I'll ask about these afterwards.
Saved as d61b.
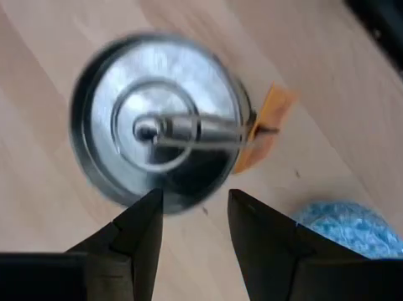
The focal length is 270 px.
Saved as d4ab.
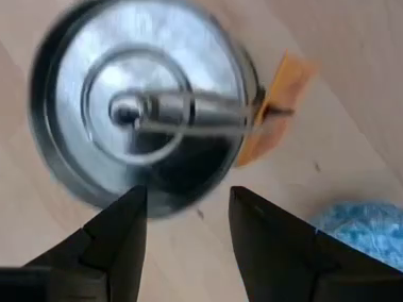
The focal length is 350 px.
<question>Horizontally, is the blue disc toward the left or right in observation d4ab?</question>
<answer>right</answer>
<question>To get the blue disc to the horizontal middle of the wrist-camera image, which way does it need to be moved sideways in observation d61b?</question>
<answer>left</answer>
